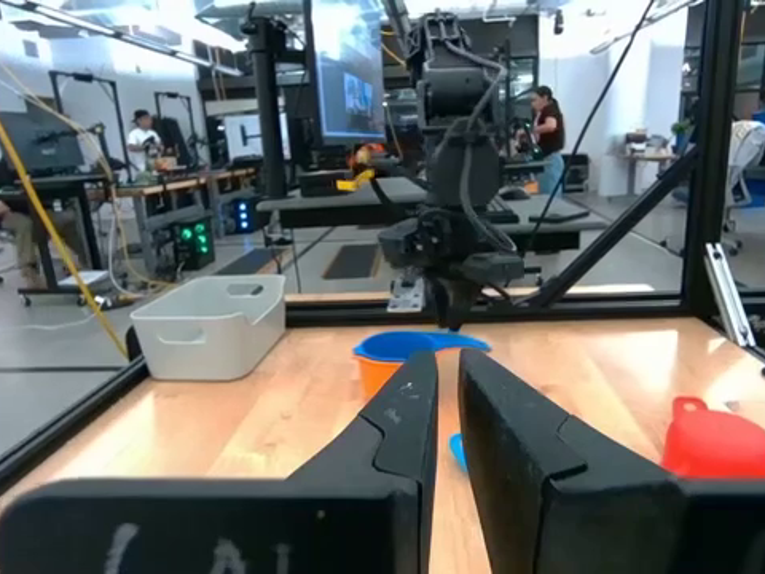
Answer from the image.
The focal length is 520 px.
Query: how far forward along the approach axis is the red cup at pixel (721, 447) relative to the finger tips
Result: Around 20.1 centimetres
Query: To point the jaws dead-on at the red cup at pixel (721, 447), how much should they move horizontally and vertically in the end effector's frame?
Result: Right: 21.1 centimetres / down: 16.7 centimetres
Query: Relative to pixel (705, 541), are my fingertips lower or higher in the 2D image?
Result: Higher
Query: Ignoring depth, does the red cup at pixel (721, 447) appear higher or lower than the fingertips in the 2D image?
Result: Lower
